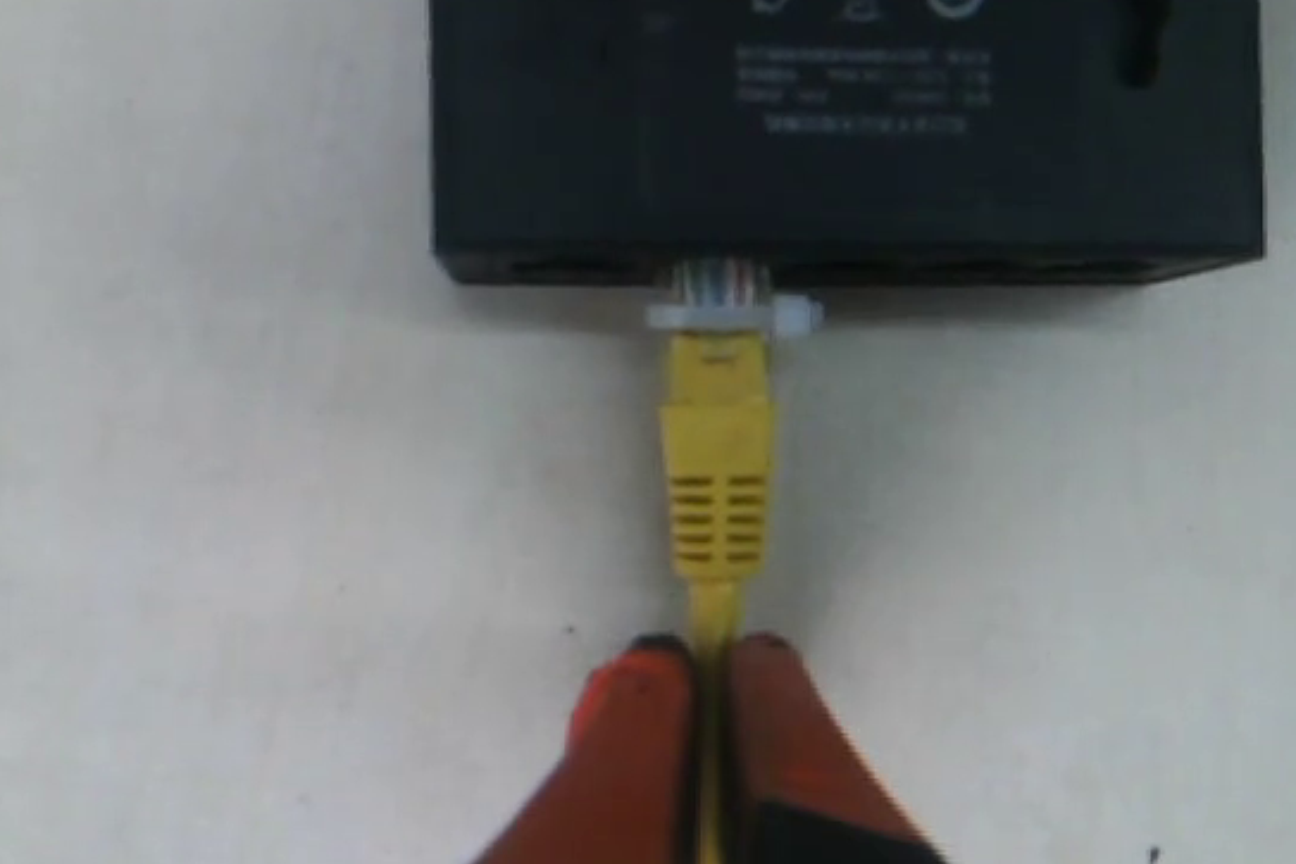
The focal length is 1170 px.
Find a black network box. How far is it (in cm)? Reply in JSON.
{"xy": [832, 84], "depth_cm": 11.6}
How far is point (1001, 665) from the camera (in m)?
0.14
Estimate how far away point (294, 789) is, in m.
0.13
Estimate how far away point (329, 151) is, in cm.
12.7
